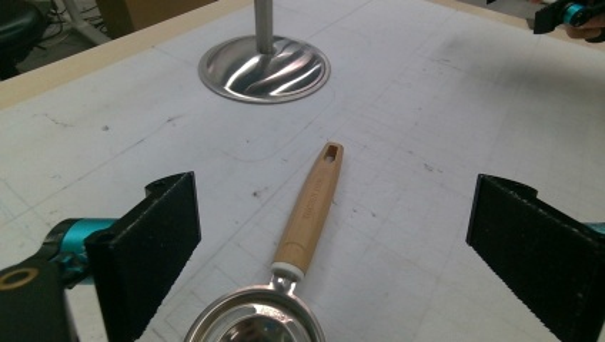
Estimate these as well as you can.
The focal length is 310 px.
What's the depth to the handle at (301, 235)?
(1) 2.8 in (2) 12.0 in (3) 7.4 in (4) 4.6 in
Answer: 3
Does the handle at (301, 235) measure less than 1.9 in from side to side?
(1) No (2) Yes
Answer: 2
